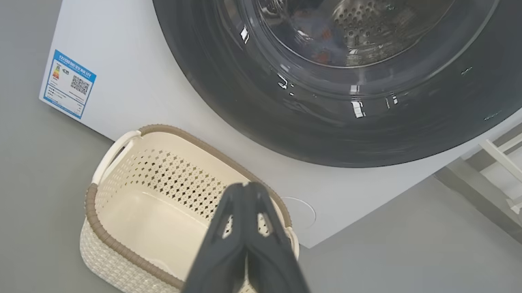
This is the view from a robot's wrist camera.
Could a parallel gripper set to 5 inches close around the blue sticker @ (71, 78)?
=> Yes.
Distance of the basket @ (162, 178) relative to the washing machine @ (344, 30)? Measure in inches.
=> 15.0 inches.
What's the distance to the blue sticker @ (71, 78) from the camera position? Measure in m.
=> 0.522 metres.
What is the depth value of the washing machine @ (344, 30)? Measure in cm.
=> 44.9 centimetres.
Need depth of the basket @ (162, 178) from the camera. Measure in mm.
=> 580 millimetres.
